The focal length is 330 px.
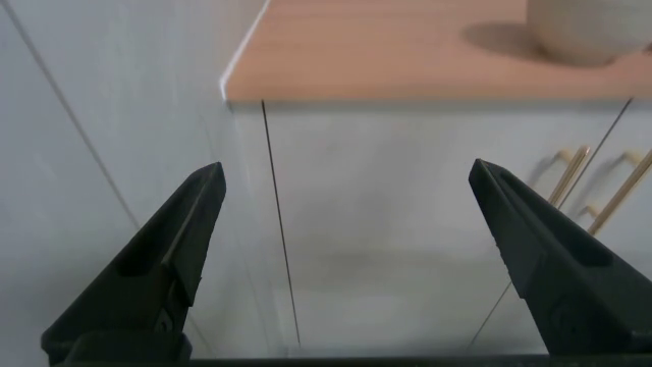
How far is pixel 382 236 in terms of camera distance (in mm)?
472

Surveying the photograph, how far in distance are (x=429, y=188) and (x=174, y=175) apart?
11.68 inches

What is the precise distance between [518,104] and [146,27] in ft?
1.070

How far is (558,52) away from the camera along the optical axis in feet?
1.134

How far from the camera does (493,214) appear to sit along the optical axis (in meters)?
0.114

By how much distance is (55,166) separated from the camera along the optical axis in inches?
4.99

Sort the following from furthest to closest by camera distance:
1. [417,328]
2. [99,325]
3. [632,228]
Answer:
[417,328]
[632,228]
[99,325]

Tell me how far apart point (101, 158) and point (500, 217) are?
0.545ft

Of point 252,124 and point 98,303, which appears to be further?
point 252,124

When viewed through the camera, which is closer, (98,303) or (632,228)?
(98,303)

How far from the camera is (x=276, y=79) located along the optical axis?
294 mm

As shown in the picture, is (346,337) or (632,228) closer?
(632,228)

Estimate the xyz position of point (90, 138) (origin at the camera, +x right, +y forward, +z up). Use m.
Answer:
(-0.101, 0.142, 0.021)

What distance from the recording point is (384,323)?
2.220 ft

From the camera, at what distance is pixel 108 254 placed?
0.517 ft

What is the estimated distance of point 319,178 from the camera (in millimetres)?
392

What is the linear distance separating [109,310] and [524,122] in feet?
1.264

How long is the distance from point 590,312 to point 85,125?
18.0 cm

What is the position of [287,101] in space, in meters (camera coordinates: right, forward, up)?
(-0.036, 0.320, 0.083)

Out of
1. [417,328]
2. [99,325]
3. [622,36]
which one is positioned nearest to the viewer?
[99,325]

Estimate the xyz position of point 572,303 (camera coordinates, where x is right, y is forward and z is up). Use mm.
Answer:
(58, 77, -27)

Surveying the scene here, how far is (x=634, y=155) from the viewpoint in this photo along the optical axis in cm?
38.2

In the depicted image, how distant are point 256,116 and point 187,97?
0.109 metres
